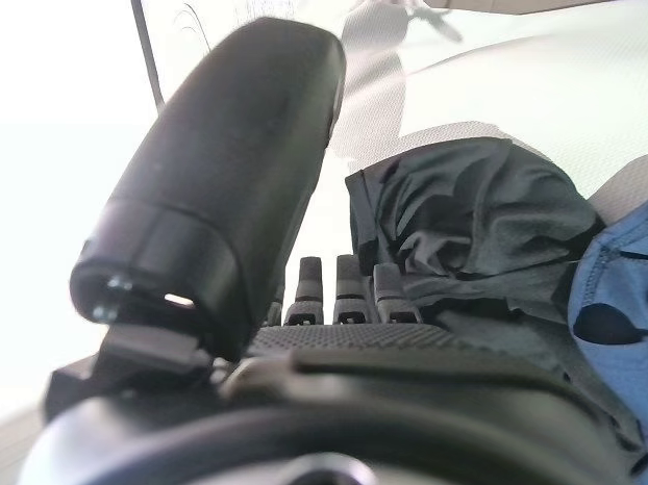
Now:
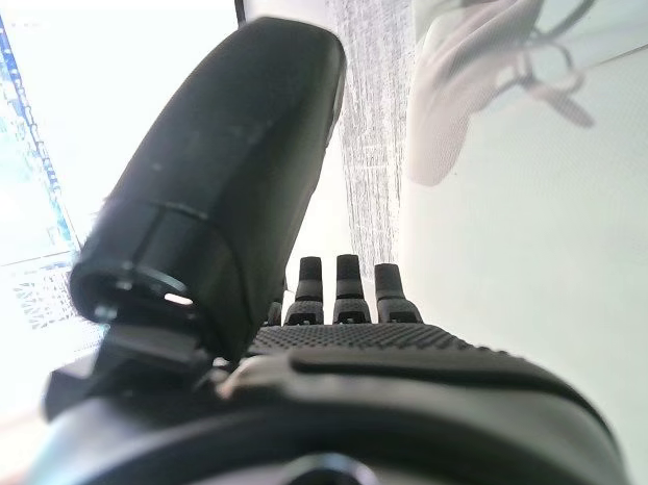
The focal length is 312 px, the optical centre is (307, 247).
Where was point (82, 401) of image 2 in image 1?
on the gripper
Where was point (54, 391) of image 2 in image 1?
on the gripper
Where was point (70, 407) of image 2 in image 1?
on the gripper
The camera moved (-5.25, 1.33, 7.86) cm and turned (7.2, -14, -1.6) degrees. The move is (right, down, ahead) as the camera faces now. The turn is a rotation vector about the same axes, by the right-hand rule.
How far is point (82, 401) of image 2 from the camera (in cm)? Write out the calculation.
Match in image 1: it moves with the camera, so can't triangulate
Depth by eye ~ 5.4 cm
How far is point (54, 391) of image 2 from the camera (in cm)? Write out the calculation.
Match in image 1: it moves with the camera, so can't triangulate
Depth by eye ~ 5.4 cm
